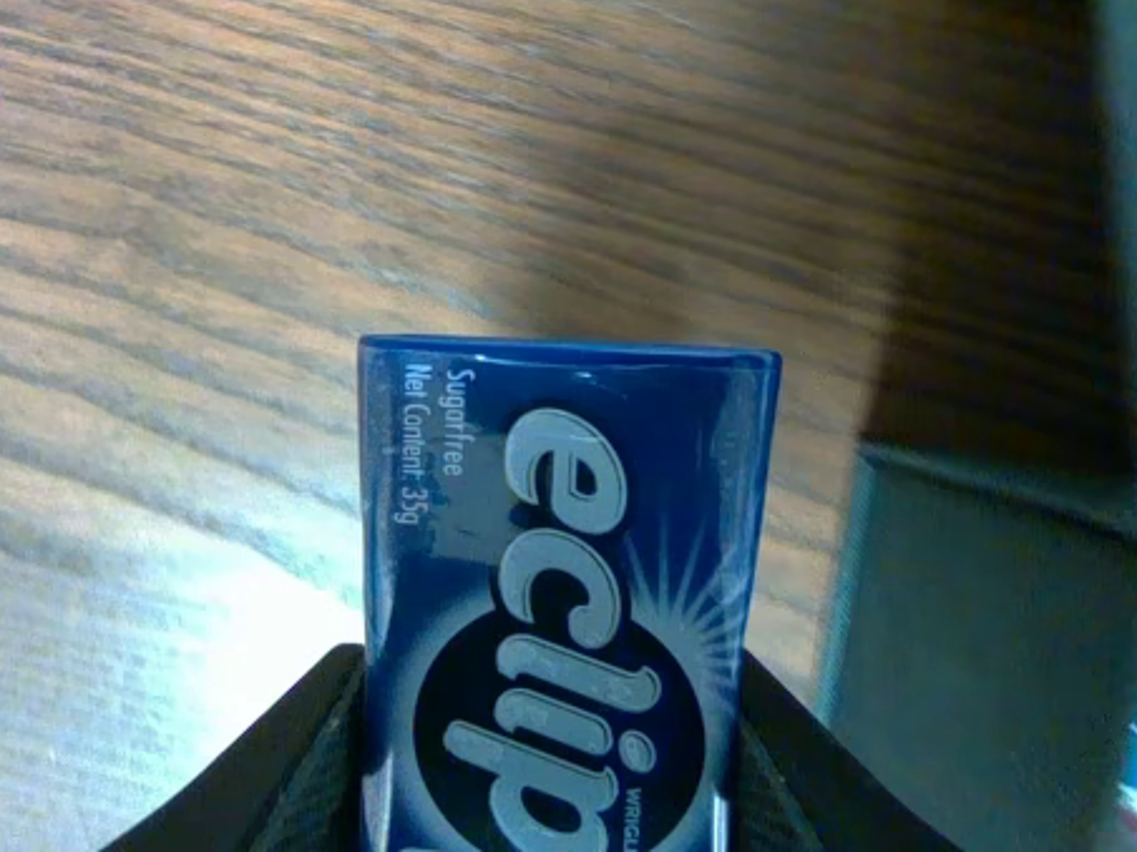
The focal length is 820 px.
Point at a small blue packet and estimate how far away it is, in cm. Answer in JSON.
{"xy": [564, 458], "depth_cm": 7.2}
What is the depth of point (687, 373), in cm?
7.2
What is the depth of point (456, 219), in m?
0.164
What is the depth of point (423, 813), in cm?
7.5
